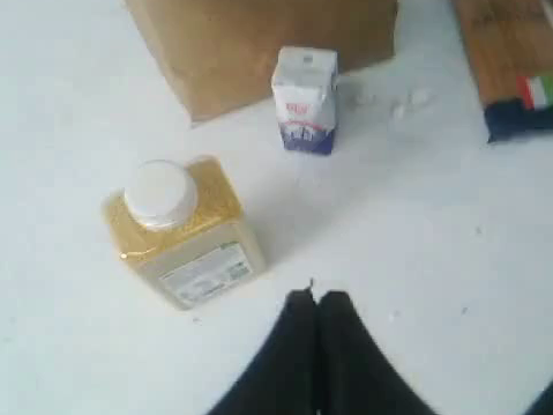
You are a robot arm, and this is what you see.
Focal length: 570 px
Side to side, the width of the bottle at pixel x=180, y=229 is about 3.1 in.
